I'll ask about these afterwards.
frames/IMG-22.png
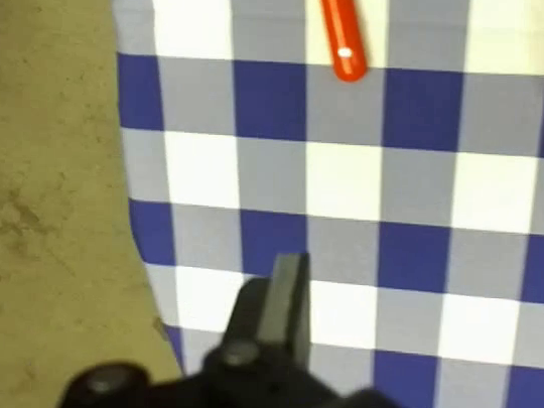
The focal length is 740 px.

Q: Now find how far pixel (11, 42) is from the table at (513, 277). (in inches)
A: 42.2in
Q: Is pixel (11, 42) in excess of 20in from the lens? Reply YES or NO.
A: YES
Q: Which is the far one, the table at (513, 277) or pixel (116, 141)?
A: pixel (116, 141)
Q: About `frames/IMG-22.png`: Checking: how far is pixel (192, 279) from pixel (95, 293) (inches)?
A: 41.0in
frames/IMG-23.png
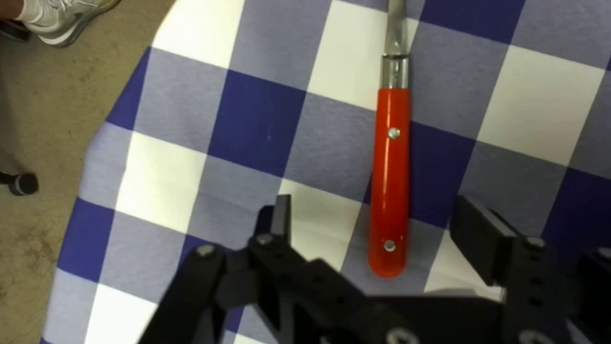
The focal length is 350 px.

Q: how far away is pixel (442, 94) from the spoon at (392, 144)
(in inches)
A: 1.4in
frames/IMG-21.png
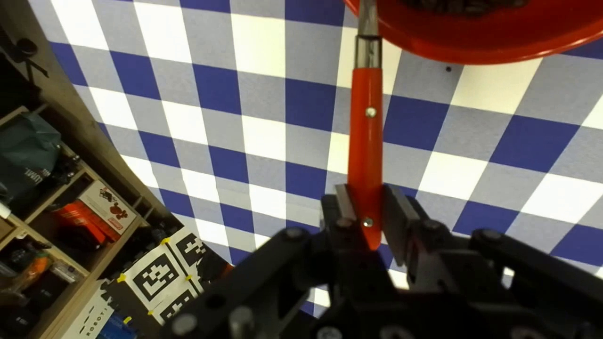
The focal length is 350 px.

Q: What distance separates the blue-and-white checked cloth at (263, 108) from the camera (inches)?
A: 11.7in
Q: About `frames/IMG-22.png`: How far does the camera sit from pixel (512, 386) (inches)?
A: 16.8in
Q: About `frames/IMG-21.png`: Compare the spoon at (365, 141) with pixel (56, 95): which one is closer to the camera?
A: the spoon at (365, 141)
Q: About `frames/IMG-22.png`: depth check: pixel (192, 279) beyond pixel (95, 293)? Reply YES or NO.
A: NO
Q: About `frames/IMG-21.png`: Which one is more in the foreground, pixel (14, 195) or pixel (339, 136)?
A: pixel (339, 136)
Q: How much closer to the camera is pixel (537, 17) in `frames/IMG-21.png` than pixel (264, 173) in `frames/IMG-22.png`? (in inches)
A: 9.7in
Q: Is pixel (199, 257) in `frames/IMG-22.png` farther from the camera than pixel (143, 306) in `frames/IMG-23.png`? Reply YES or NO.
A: YES
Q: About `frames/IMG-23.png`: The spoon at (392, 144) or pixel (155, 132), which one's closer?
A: the spoon at (392, 144)
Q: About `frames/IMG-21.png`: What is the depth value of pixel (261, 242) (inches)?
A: 17.2in
